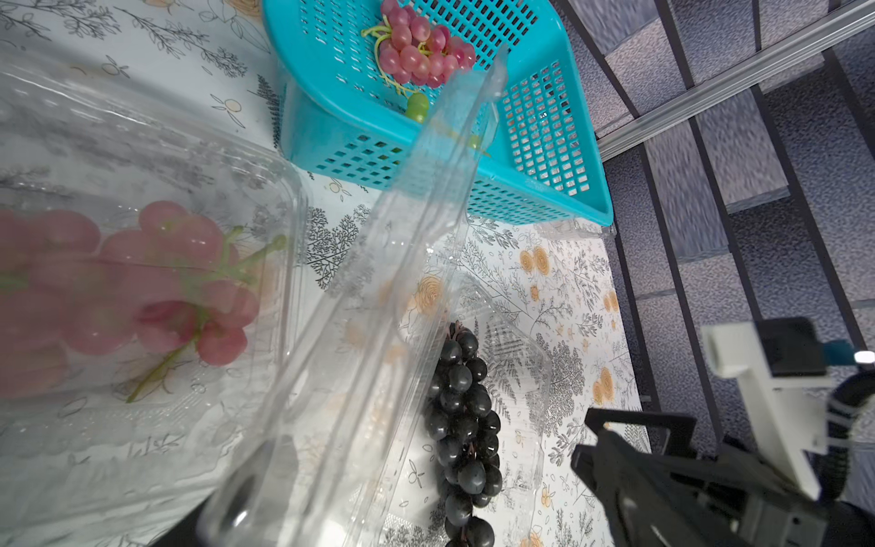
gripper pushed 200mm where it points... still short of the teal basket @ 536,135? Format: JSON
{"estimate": true}

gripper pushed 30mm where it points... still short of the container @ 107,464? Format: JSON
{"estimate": false}

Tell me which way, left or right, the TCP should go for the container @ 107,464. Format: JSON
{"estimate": "left"}

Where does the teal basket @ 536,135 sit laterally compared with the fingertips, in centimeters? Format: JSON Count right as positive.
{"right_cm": 12.2}

